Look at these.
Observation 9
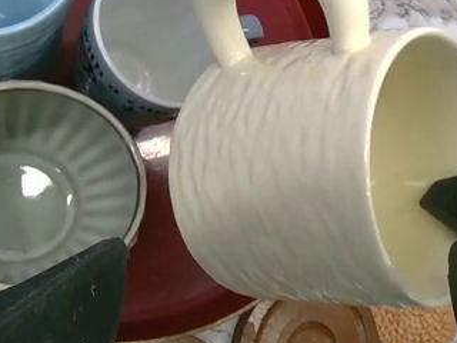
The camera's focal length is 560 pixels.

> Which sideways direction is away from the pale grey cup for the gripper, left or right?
right
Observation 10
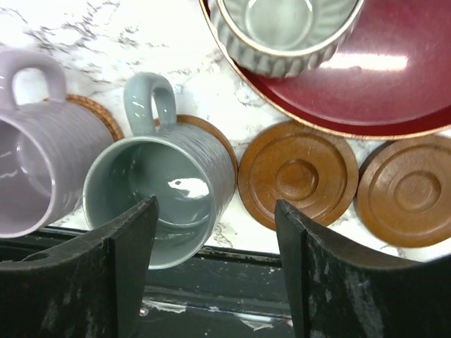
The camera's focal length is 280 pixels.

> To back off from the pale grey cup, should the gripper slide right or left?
right
